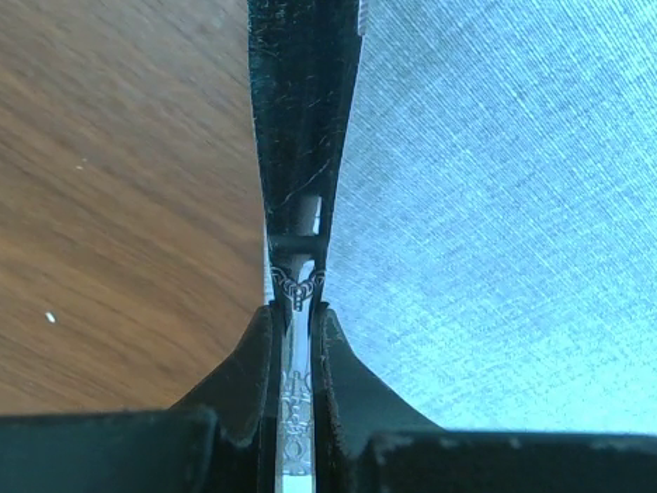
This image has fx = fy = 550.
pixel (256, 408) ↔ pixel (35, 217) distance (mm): 144
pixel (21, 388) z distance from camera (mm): 249
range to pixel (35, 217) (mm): 186
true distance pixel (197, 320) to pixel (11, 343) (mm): 86
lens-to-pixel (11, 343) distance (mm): 229
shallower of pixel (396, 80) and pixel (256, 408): pixel (256, 408)
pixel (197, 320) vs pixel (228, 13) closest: pixel (228, 13)
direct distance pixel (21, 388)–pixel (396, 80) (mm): 220
